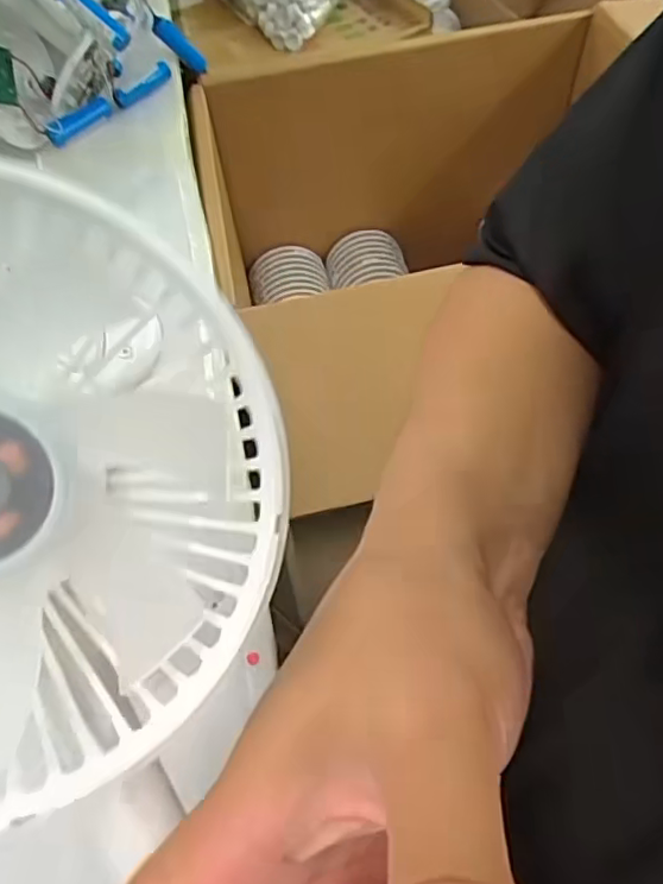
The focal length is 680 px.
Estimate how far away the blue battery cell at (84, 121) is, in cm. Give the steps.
Edge pixels: (48, 140), (111, 100)
Real span ≈ 7.2 cm
Span in pixels = √((111 - 48)² + (140 - 100)²) = 75 px
Depth = focal length × real span / span in pixels = 680 × 7.2 / 75 = 65.3 cm
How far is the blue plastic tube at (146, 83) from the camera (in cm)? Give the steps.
Edge pixels: (115, 103), (170, 69)
Real span ≈ 6.5 cm
Span in pixels = √((170 - 115)² + (103 - 69)²) = 65 px
Depth = focal length × real span / span in pixels = 680 × 6.5 / 65 = 68.0 cm
